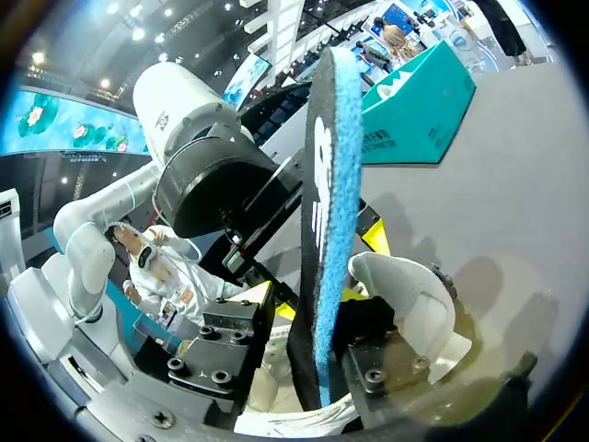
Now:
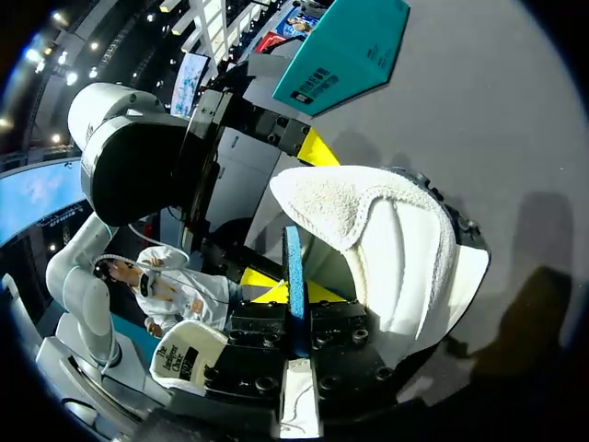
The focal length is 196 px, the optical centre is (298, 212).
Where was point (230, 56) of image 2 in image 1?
[290, 70]
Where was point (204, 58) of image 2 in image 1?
[266, 64]
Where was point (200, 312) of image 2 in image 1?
[187, 303]
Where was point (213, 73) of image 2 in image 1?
[270, 81]
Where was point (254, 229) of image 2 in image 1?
[269, 249]
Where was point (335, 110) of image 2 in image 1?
[382, 169]
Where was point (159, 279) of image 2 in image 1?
[160, 258]
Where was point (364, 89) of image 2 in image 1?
[416, 161]
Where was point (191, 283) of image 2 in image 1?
[189, 273]
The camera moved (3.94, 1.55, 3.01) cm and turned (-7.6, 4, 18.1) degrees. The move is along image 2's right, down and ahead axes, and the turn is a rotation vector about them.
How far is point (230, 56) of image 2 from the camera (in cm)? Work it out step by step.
Same point in image 1: (290, 70)
Lens distortion: too large to triangulate
Depth by eye: about 411.6 cm
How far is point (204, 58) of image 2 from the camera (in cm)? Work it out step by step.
Same point in image 1: (266, 64)
Lens distortion: too large to triangulate
Depth by eye: about 385.9 cm
